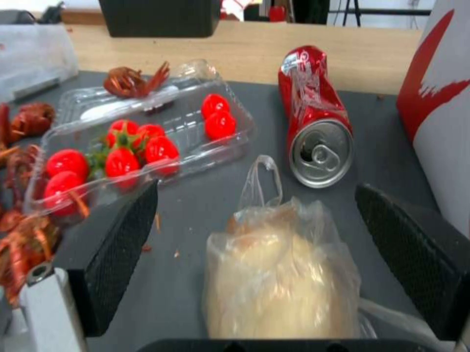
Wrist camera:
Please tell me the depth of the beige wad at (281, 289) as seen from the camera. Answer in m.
~0.110 m

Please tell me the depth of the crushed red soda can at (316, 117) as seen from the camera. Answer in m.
~0.193 m

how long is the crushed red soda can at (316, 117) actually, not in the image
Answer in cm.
~14.3 cm

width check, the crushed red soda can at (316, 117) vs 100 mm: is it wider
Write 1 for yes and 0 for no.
0

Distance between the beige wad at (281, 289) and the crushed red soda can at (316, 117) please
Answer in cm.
~12.1 cm

